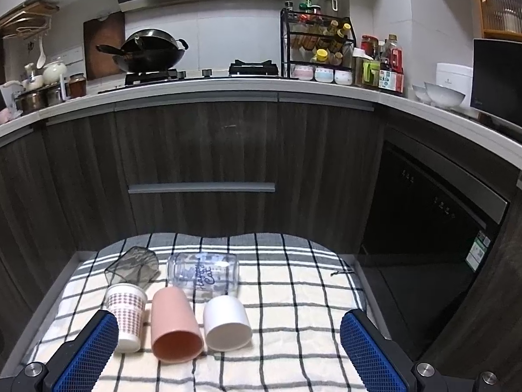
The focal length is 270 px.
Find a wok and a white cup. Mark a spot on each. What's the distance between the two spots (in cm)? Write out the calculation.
Wok: at (149, 51), depth: about 86.0 cm
White cup: at (226, 322), depth: about 34.5 cm
Difference in the image plane: about 91.0 cm
Depth difference = 86.0 - 34.5 = 51.5 cm
Straight-line distance = sqrt(difference in the image plane^2 + depth difference^2) = sqrt(91.0^2 + 51.5^2) = 104.6 cm
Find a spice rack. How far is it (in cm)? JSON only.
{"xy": [317, 48], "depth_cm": 103.3}
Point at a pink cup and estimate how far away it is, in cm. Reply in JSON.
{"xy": [175, 329], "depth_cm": 32.8}
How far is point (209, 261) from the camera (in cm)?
45.0
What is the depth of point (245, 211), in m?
1.065
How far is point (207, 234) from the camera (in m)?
1.131
